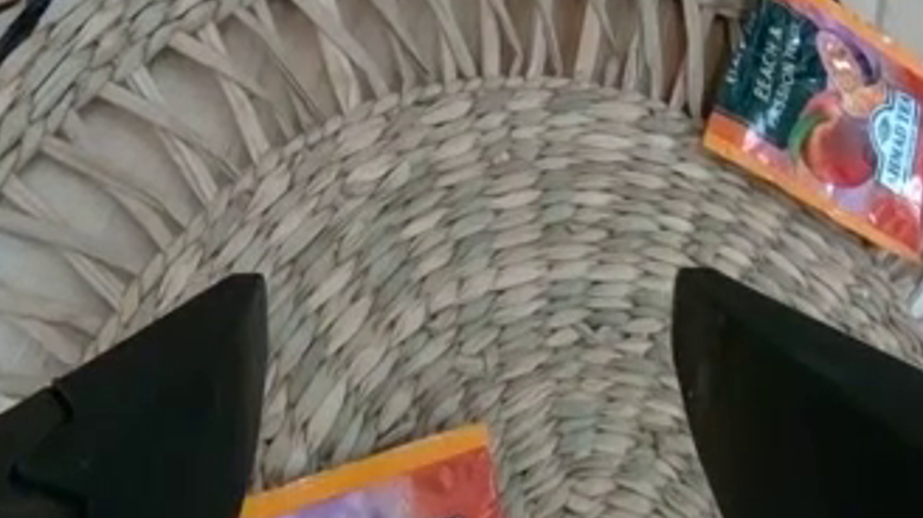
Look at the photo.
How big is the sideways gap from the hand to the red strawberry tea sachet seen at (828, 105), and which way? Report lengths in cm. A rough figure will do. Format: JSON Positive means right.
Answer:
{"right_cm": 11}
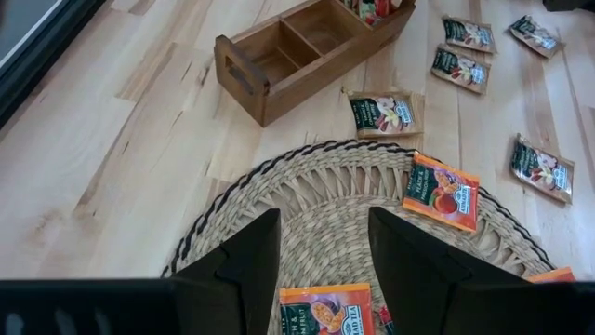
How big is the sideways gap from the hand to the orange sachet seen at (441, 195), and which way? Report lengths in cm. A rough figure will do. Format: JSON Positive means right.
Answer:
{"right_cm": 13}
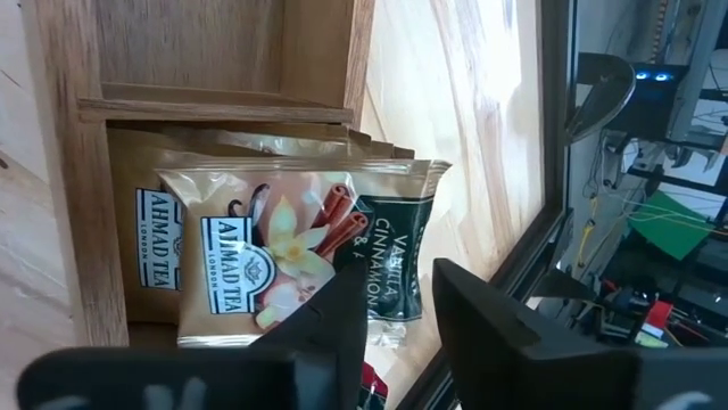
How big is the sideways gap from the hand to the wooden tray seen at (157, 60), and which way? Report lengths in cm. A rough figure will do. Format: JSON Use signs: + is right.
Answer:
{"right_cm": -8}
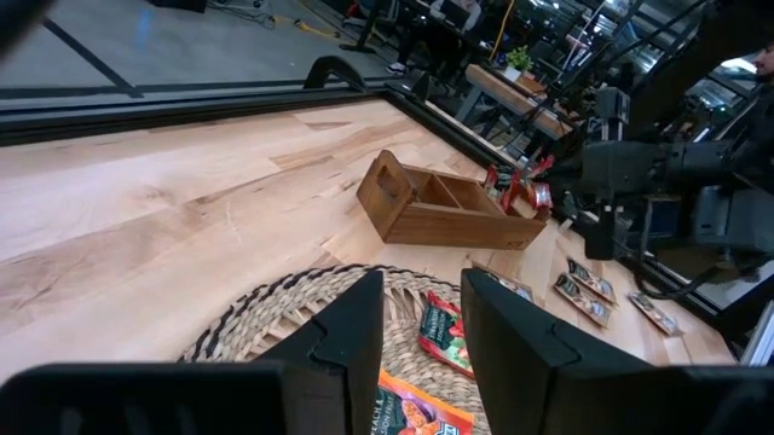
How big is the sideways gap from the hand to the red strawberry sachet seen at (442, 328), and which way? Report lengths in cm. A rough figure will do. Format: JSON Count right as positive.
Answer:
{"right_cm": 3}
